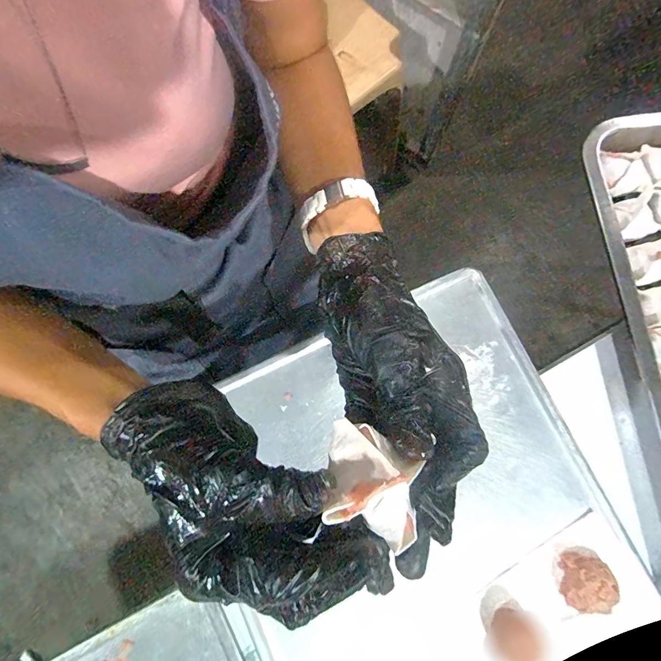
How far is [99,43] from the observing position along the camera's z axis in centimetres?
16.1

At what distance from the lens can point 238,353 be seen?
0.351m

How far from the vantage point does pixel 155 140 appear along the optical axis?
7.96 inches

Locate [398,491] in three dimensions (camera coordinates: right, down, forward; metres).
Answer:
(0.029, 0.068, 0.164)

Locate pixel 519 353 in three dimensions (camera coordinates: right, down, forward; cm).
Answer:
(18.3, 2.2, 37.6)

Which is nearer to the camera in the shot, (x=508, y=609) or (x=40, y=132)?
(x=40, y=132)

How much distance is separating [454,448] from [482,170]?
0.957 metres

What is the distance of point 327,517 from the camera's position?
0.164 m

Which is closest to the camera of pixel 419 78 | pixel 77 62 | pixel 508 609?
pixel 77 62

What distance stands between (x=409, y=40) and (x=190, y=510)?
3.360 feet

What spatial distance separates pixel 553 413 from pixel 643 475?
10.1 cm

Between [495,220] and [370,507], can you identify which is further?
[495,220]

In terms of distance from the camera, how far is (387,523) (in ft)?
0.559

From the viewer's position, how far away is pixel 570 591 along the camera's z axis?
0.323m

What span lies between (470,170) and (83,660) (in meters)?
1.106

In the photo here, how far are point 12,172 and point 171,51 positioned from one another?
0.303 ft

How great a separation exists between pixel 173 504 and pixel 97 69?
0.196 metres

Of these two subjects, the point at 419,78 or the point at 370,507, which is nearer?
the point at 370,507

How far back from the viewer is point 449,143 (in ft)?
3.194

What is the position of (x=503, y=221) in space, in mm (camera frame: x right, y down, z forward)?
(447, -282, 1000)

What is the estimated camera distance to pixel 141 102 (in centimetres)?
18.6

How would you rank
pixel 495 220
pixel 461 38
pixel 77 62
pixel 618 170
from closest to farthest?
pixel 77 62 → pixel 618 170 → pixel 461 38 → pixel 495 220

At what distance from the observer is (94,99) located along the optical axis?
0.566ft
